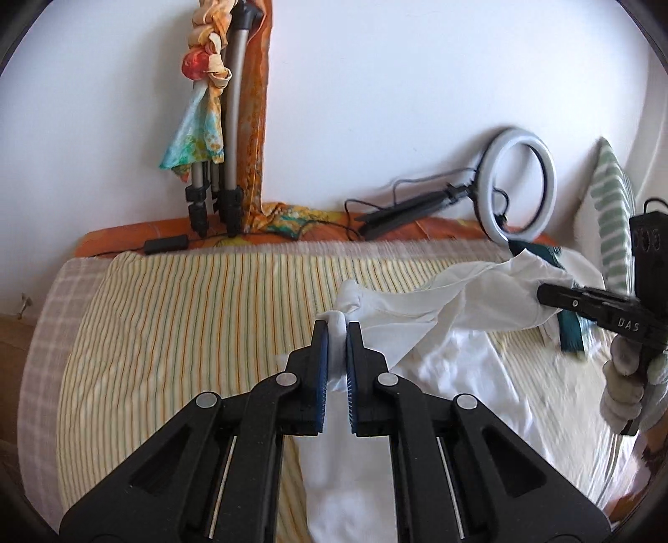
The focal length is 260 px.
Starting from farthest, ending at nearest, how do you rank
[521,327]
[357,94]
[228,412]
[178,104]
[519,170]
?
[519,170]
[357,94]
[178,104]
[521,327]
[228,412]

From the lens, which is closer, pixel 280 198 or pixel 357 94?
pixel 357 94

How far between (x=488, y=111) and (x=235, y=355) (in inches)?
20.00

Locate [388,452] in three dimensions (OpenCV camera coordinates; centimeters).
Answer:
(4.3, 14.9, 15.9)

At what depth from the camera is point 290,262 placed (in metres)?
0.305

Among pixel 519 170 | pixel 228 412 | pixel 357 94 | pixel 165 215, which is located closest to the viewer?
pixel 228 412

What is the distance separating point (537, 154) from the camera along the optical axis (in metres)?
0.372

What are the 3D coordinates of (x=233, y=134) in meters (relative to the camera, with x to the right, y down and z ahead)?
(-0.112, -0.144, 0.242)

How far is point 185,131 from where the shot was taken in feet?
0.683

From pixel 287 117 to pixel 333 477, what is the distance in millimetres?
379

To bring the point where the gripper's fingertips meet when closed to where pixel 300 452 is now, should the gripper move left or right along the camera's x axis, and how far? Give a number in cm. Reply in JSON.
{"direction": "left", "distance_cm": 2.4}

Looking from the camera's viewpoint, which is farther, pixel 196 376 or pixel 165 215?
pixel 165 215

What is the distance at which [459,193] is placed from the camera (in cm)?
38.7

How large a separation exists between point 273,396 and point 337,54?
0.344 meters

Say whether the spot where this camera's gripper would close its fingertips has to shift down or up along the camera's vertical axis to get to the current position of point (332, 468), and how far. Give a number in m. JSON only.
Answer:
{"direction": "down", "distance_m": 0.115}

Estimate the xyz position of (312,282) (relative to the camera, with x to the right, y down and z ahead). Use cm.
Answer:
(-2.4, 2.0, 28.9)

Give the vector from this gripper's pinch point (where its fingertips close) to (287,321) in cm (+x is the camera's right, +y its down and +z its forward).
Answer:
(-4.6, 2.2, 11.4)

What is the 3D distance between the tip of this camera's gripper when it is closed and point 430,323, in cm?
6.1

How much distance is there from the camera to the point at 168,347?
0.196 meters

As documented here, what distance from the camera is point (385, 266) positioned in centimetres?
32.8

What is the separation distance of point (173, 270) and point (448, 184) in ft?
1.463

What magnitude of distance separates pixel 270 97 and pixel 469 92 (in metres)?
0.302

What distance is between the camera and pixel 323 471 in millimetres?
140

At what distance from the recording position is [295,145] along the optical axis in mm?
318

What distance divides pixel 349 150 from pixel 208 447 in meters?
0.366

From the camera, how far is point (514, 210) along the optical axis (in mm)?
487

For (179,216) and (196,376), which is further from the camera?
(179,216)
